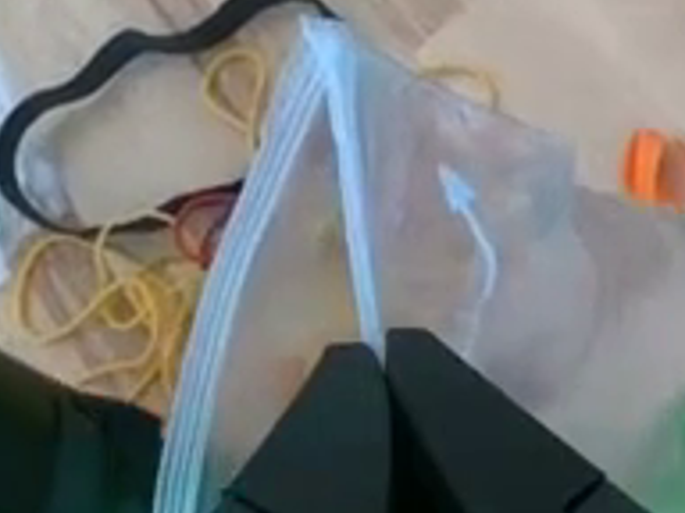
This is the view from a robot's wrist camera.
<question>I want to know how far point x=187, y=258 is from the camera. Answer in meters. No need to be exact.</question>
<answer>0.40 meters.</answer>
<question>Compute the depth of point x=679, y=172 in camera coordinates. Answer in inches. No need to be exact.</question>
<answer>13 inches.</answer>
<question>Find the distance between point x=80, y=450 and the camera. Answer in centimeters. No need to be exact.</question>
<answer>23 centimeters.</answer>
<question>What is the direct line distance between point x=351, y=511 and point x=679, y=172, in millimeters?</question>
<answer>286 millimeters.</answer>
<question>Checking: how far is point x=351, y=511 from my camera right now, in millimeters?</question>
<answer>71 millimeters.</answer>
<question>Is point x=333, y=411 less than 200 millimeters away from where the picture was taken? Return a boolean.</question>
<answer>True</answer>
